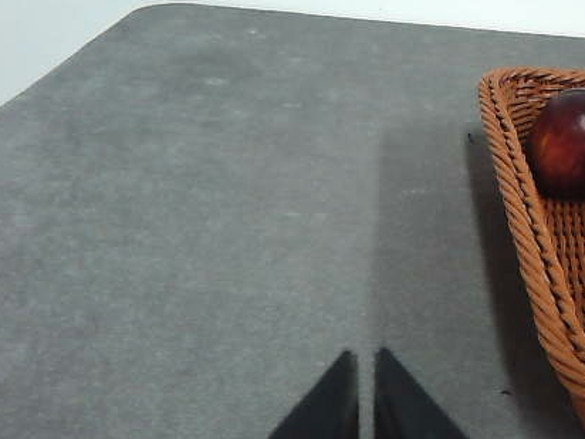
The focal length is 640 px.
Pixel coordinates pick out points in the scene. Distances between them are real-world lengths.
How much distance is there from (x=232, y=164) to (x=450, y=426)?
13.33 inches

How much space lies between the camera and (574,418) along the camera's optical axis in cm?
24.5

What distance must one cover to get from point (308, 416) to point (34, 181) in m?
0.336

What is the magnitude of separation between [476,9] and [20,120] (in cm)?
46.0

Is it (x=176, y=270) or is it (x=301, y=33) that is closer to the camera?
(x=176, y=270)

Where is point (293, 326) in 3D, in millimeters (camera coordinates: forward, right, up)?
(291, 0, -48)

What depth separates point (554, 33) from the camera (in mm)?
672

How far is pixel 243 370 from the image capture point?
26.9cm

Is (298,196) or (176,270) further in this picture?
(298,196)

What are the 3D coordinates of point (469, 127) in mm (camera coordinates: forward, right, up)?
(472, 132, 70)

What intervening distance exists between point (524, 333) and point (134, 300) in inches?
7.04

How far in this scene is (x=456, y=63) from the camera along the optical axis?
0.592 m

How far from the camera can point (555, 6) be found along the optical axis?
65.6 centimetres

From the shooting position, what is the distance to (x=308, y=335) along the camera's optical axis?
0.286 metres

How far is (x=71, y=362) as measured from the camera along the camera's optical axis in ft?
0.897

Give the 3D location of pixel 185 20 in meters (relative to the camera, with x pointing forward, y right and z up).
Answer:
(0.673, -0.108, 0.202)

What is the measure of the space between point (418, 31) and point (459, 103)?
0.186 meters

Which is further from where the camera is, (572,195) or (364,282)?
(572,195)

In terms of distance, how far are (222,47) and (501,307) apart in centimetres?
40.1

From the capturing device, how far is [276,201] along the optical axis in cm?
38.0

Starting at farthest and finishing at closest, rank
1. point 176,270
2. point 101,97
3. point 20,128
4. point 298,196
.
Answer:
point 101,97 > point 20,128 > point 298,196 > point 176,270

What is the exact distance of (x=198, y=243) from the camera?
0.343m

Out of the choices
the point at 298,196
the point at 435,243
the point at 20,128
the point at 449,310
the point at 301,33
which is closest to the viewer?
the point at 449,310
